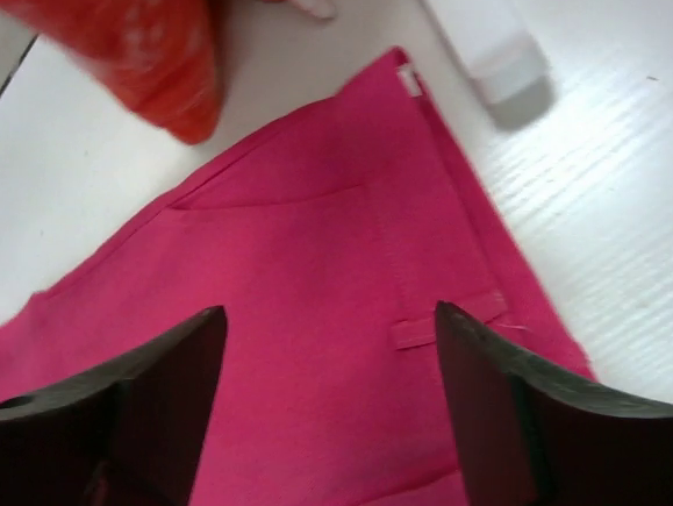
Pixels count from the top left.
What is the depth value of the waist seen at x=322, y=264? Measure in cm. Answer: 23.8 centimeters.
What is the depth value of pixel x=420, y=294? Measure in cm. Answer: 21.5 centimeters.
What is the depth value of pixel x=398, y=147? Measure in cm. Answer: 22.8 centimeters.
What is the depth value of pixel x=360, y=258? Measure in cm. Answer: 23.0 centimeters.
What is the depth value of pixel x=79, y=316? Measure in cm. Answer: 35.1 centimeters.
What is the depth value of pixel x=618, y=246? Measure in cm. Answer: 17.9 centimeters.
